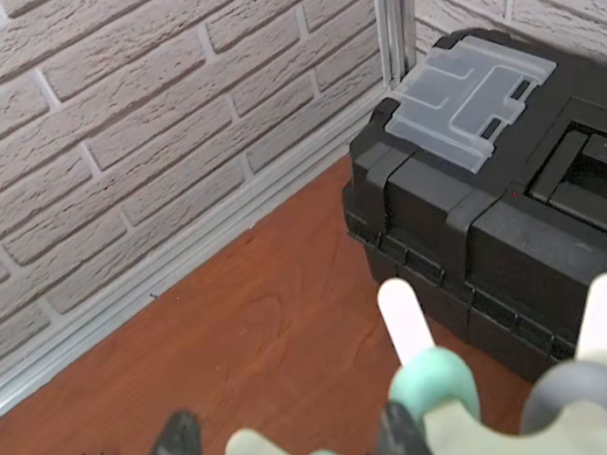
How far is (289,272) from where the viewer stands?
24.31 inches

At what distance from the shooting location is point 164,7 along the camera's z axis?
54.9 centimetres

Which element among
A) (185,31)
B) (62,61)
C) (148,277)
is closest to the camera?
(62,61)

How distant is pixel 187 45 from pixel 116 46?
7.7 cm

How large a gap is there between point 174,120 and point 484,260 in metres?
0.37

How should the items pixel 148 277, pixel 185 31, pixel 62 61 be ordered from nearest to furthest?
pixel 62 61 < pixel 185 31 < pixel 148 277

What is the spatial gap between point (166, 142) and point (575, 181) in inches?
16.46

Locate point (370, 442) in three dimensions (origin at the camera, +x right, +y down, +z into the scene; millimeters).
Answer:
(53, 154, 515)

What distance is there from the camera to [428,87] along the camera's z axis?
1.576 ft

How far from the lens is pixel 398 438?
0.299 ft

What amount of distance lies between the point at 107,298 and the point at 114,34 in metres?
0.30

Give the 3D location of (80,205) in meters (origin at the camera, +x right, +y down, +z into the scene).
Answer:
(-0.236, -0.027, 0.624)

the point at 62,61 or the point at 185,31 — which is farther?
the point at 185,31

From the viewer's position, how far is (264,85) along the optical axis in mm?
691

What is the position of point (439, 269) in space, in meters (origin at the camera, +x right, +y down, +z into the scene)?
(0.099, 0.024, 0.450)

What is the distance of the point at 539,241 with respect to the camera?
38.1 cm

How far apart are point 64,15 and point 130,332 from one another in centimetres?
29.3

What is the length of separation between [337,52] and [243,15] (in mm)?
165

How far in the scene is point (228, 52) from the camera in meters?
0.63

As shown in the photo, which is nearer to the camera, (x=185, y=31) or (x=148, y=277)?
(x=185, y=31)

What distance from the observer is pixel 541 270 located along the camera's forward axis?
1.241 feet

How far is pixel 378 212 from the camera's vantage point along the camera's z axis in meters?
0.46
